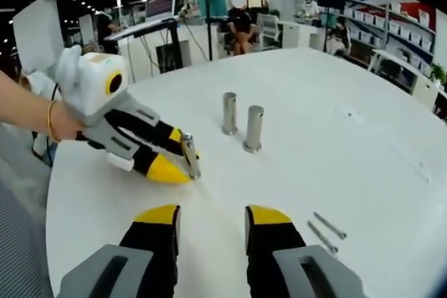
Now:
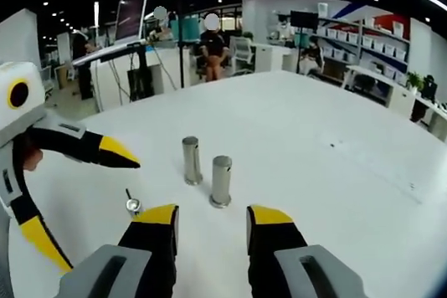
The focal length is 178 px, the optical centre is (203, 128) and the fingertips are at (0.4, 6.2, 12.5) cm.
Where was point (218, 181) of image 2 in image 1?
[252, 128]
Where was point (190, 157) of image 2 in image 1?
[229, 110]
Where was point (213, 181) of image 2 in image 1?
[247, 128]
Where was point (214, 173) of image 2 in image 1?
[249, 121]
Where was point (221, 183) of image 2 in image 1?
[254, 129]
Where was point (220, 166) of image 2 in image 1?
[254, 112]
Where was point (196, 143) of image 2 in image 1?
[234, 97]
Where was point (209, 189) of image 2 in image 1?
[243, 137]
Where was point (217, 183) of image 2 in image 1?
[250, 130]
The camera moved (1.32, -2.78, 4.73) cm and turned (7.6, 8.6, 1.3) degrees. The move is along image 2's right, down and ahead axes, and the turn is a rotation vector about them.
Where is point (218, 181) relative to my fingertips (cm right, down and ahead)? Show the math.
Match in image 1: (252, 128)
Lens distortion: too large to triangulate
Depth ~ 17.8 cm
Right of the camera ~ 1.6 cm
Down from the camera ~ 5.5 cm
From the fingertips = (right, down, depth) - fingertips = (1.6, 5.5, 17.8) - (0.4, 6.2, 12.5) = (1.2, -0.7, 5.3) cm
Between the fingers? no
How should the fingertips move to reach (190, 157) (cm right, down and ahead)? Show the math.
Match in image 1: (229, 110)
Lens distortion: too large to triangulate
Depth ~ 21.0 cm
Right of the camera = (x - centre x) * depth / focal length = (190 - 203) * 21.0 / 178 = -1.5 cm
Down from the camera = (y - centre y) * depth / focal length = (157 - 128) * 21.0 / 178 = 3.4 cm
From the fingertips = (right, down, depth) - fingertips = (-1.5, 3.4, 21.0) - (0.4, 6.2, 12.5) = (-1.9, -2.8, 8.5) cm
Between the fingers? no
